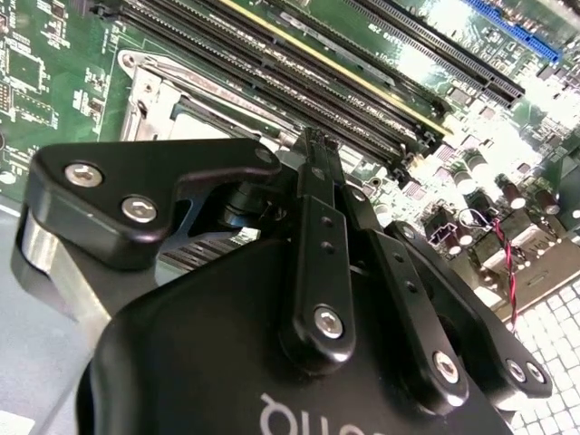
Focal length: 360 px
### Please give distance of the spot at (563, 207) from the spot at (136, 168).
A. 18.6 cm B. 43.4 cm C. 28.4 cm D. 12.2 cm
A

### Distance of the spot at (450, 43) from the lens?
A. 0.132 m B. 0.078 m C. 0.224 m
A

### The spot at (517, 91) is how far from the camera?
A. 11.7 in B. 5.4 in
B

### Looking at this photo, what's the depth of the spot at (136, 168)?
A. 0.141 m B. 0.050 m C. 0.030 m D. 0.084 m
D

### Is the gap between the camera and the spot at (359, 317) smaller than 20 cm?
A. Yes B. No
A

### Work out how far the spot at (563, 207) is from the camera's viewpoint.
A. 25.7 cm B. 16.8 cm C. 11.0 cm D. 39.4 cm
B

